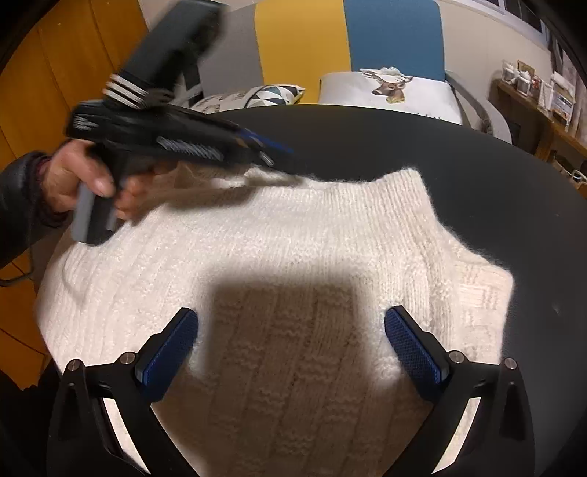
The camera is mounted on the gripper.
Query: How far away from the viewer does point (x=312, y=172) sit? Use metres. A rough figure will do. Tell me briefly.
Result: Approximately 0.25 m.
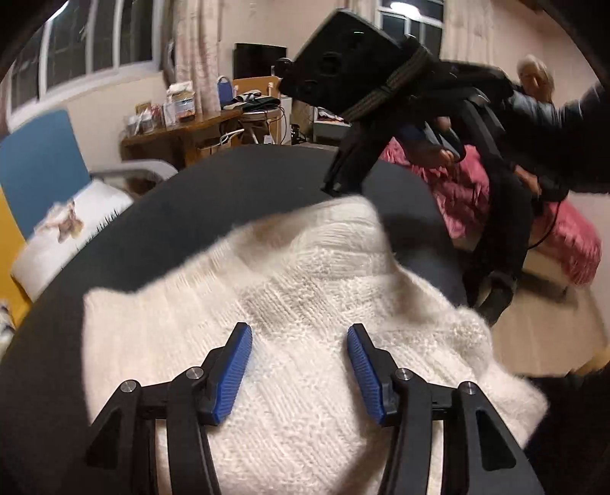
Query: How far away from the viewer does point (x=323, y=357) sit? Use metres. A rough figure will do. Tell me briefly.
Result: Approximately 0.13 m.
